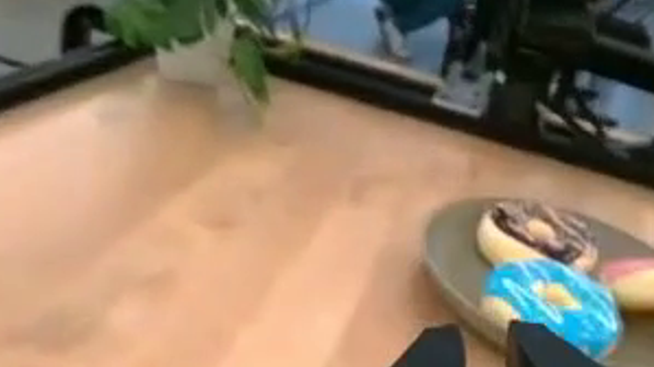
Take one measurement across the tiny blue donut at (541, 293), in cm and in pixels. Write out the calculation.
True size ≈ 8.1 cm
Opposite edges: (486, 280), (619, 325)
Apparent size = √((619 − 486)² + (325 − 280)²) = 140 px
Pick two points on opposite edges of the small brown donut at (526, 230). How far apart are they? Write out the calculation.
True size ≈ 8.4 cm
Opposite edges: (477, 229), (593, 238)
Apparent size = √((593 − 477)² + (238 − 229)²) = 116 px
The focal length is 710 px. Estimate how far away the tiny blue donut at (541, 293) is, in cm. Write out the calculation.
Depth = focal length × true size / apparent size = 710 × 8.1 / 140 = 41.1 cm
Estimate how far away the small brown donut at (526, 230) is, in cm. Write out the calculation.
Depth = focal length × true size / apparent size = 710 × 8.4 / 116 = 51.4 cm
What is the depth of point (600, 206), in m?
0.658
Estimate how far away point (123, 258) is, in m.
0.407
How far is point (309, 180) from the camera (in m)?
0.558
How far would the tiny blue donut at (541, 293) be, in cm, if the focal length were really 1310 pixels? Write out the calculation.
Depth = focal length × true size / apparent size = 1310 × 8.1 / 140 = 75.8 cm
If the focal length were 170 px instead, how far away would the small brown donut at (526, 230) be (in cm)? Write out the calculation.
Depth = focal length × true size / apparent size = 170 × 8.4 / 116 = 12.3 cm
